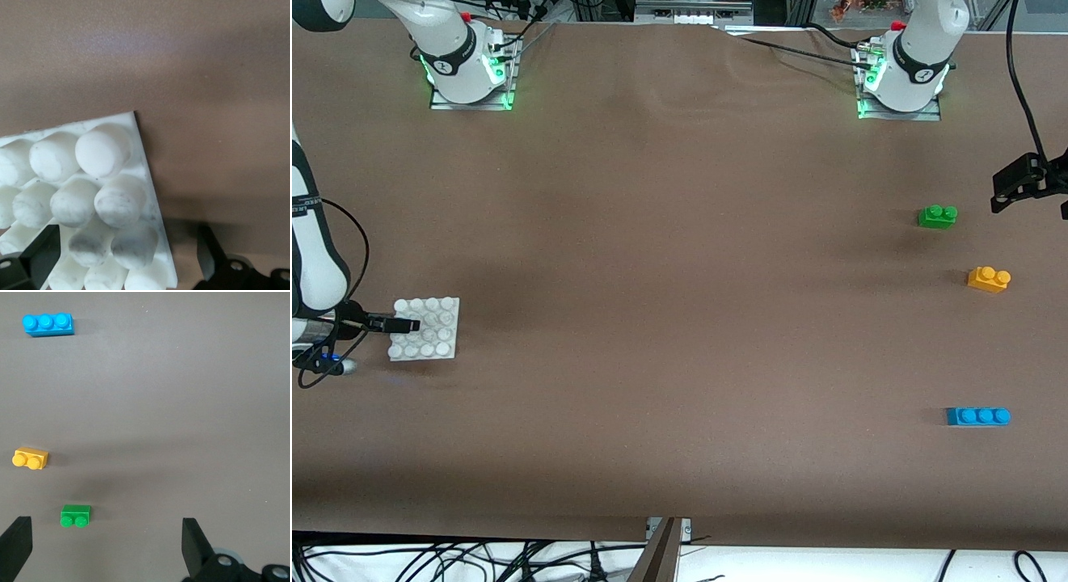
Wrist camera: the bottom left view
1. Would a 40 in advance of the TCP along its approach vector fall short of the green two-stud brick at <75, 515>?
no
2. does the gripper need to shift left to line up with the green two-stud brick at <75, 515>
yes
